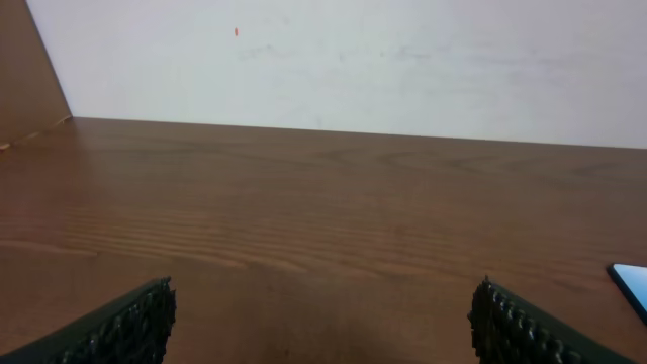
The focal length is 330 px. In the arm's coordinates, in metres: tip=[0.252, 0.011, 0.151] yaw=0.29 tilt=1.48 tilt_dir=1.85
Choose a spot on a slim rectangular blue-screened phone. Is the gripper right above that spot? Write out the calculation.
Slim rectangular blue-screened phone: pixel (628, 274)
Going straight down, the gripper lands: below the image
Offset right in the image ≈ 0.303 m
Offset up in the image ≈ 0.161 m
Image right, in the arm's axes = (cos(yaw), sin(yaw)) = (cos(0.29), sin(0.29)) = (0.958, 0.286)
Image up, in the arm's axes = (-sin(yaw), cos(yaw)) = (-0.286, 0.958)
Move = offset right × image right + offset up × image up = 0.303 × (0.958, 0.286) + 0.161 × (-0.286, 0.958) = (0.244, 0.241) m
Target = tip + move = (0.252, 0.011) + (0.244, 0.241) = (0.496, 0.252) m
Length of the move = √(0.244² + 0.241²) = 0.343 m
Lined up (within 0.02 m)? 0.343 ≥ 0.02, so no
